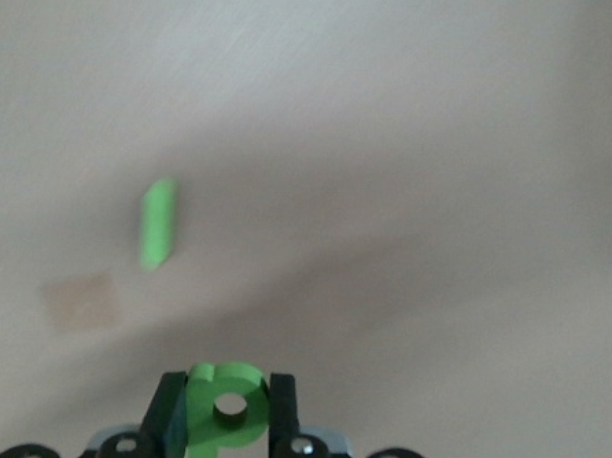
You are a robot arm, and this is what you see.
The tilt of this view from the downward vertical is 13°.
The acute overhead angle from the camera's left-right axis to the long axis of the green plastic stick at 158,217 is 83°.
